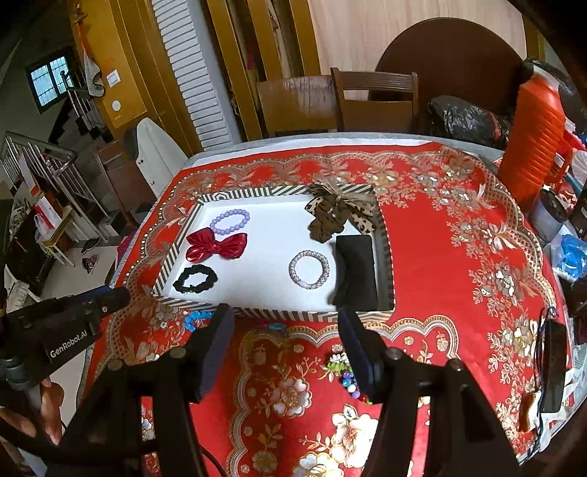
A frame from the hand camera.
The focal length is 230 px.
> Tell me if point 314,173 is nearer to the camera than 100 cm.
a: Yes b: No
a
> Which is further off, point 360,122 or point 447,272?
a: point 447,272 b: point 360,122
b
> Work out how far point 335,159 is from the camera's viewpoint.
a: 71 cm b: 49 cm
b
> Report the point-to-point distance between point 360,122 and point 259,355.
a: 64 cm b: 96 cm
b
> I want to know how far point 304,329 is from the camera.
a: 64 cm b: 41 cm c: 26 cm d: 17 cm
c
